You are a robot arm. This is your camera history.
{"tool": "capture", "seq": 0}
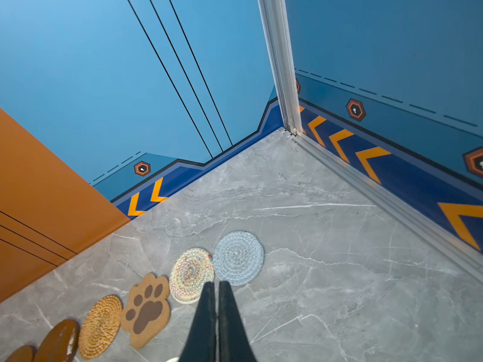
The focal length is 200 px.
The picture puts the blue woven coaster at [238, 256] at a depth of 16.3 in.
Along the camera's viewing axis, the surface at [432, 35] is 10.4 in out.
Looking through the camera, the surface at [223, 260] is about 16.4 in away.
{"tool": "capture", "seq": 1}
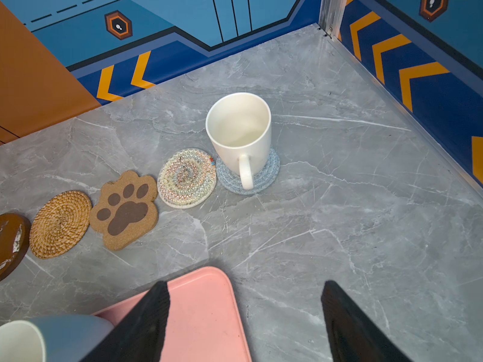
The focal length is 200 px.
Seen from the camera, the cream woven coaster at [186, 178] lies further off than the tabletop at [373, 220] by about 2.7 in.
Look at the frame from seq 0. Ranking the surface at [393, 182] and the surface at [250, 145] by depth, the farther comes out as the surface at [250, 145].
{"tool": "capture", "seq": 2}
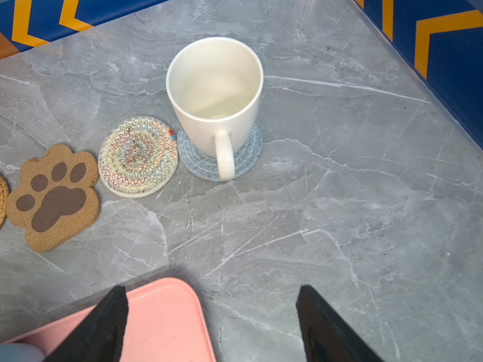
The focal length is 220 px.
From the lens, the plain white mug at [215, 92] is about 9.2 in away.
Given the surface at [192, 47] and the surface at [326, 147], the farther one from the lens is the surface at [326, 147].
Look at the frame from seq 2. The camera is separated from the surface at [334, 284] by 9.5 in.
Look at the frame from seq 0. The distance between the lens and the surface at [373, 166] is 18.4 in.
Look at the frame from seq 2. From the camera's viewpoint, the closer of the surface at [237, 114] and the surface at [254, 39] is the surface at [237, 114].
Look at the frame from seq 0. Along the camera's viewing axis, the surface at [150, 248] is 19.9 in out.
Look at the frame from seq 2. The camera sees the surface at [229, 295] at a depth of 9.2 in.
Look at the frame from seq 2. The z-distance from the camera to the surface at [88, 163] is 10.2 in.
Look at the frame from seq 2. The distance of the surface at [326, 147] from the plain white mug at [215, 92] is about 5.9 in.
